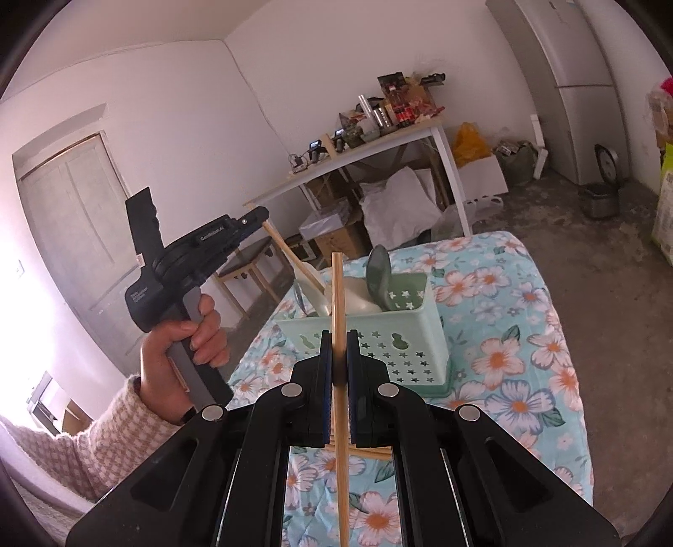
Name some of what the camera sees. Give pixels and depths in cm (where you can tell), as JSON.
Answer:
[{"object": "pale spoon bowl", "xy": [358, 297], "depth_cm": 25.8}, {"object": "floral-clothed table", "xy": [526, 379], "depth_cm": 21.6}, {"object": "slanting wooden chopstick", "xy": [295, 257]}, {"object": "dark green spoon", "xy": [379, 274], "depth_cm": 25.1}, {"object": "mint-green perforated plastic basket", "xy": [381, 337], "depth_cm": 24.6}]

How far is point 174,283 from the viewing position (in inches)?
7.10

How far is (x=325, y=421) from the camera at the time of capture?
6.9cm

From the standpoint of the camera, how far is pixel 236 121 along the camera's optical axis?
6.734 feet

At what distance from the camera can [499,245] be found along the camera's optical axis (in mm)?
421

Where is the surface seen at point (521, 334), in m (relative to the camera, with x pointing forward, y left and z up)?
(0.265, -0.224, -0.072)

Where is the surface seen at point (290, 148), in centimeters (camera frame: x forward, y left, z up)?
(252.3, 57.9, 138.9)

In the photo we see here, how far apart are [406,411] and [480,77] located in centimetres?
243.4

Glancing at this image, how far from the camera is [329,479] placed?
0.228m

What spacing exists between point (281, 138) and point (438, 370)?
2.865 m

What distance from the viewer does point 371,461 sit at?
0.233 metres

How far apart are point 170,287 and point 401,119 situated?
1531 mm

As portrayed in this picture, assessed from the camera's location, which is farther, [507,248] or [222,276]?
[222,276]

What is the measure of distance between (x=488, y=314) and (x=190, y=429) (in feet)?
1.171

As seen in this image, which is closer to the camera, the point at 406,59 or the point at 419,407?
the point at 419,407

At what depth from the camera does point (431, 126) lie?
0.888 meters

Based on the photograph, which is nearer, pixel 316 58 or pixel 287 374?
pixel 287 374

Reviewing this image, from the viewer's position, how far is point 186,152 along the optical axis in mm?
1627
